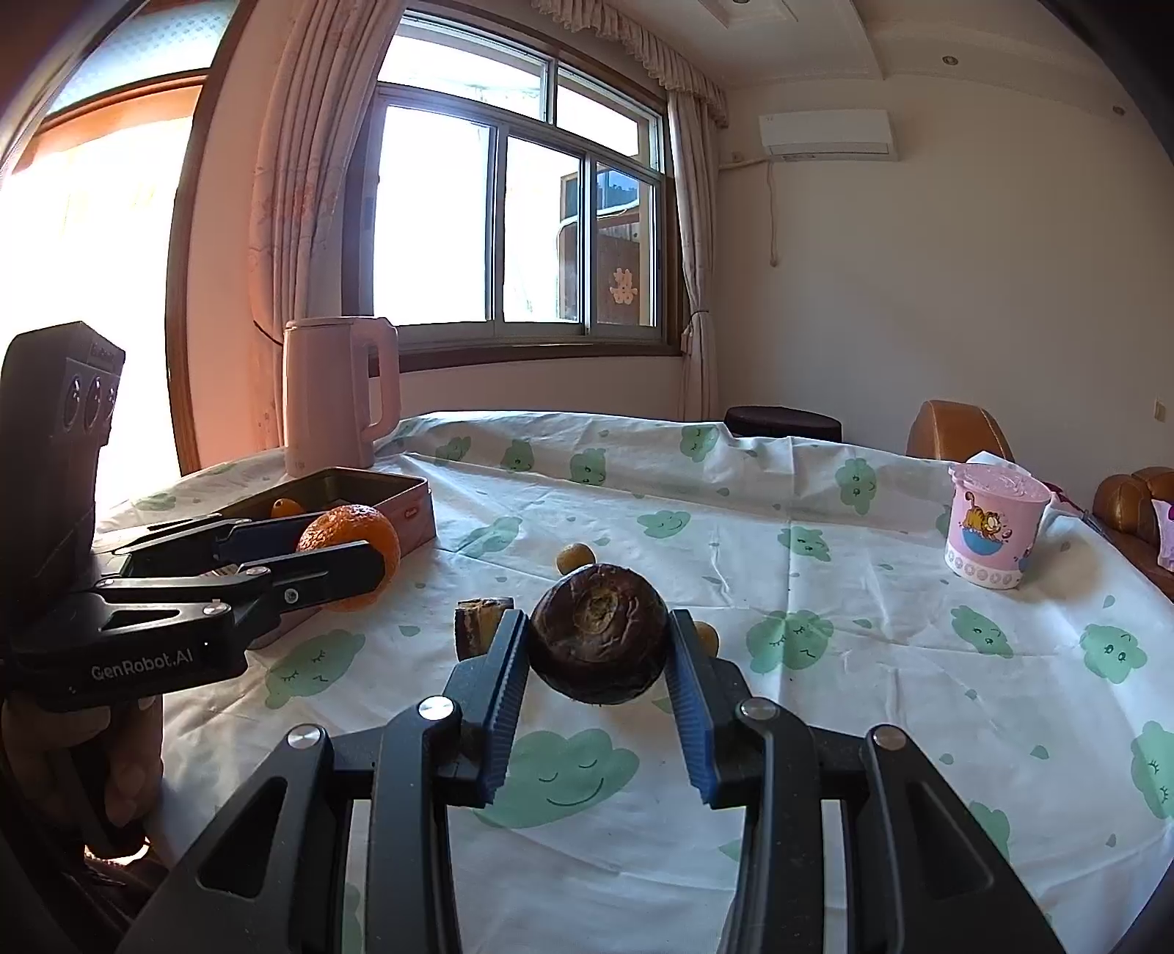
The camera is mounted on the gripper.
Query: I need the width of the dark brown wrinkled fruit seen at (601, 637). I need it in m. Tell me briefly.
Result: 0.033 m
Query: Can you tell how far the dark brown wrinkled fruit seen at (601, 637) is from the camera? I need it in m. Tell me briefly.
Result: 0.105 m, roughly.
